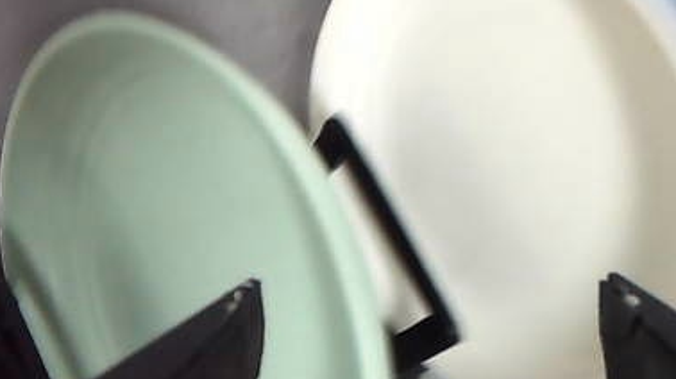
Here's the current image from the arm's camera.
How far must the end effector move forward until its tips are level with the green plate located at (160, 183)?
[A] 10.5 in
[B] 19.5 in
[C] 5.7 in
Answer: [C]
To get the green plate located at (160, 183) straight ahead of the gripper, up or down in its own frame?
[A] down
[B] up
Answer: [A]
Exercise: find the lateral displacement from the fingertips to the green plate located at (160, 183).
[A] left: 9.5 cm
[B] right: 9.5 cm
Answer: [A]
